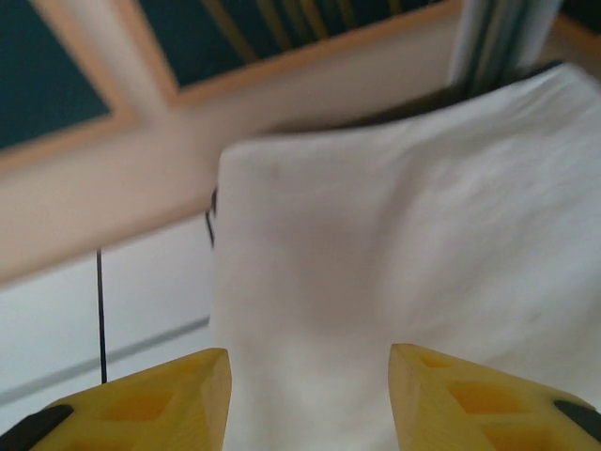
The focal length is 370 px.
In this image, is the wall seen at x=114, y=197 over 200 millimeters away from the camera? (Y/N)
Y
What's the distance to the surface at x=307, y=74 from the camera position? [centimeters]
25.9 centimeters
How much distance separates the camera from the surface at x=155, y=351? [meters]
0.269 meters
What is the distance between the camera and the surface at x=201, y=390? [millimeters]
71 millimeters
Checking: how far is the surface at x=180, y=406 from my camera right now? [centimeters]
6.3 centimeters
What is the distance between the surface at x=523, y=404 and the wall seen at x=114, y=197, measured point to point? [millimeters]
296 millimeters
